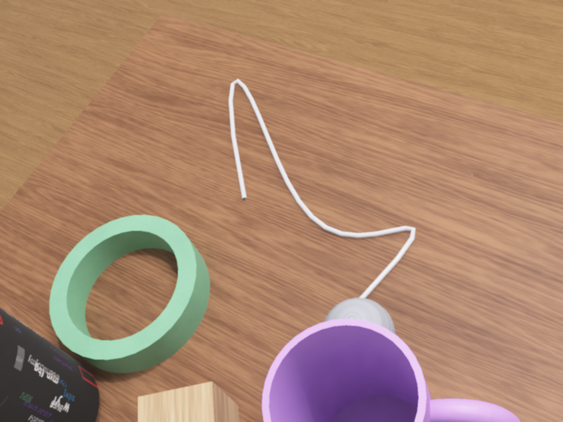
What distance separates the spot at (481, 76) from the camera (cm)? Answer: 165.6 centimeters.
closer to camera: the spot at (453, 394) or the spot at (168, 200)? Answer: The spot at (453, 394).
Work out how far the spot at (93, 420) is from the camera's viewpoint. Use cm. Answer: 42.3 centimeters.
In terms of distance to the camera, which is greater: the spot at (69, 378) or the spot at (20, 271)? Answer: The spot at (20, 271).
Please report the distance between the lens and the spot at (249, 114). Use cm. Answer: 52.8 centimeters.
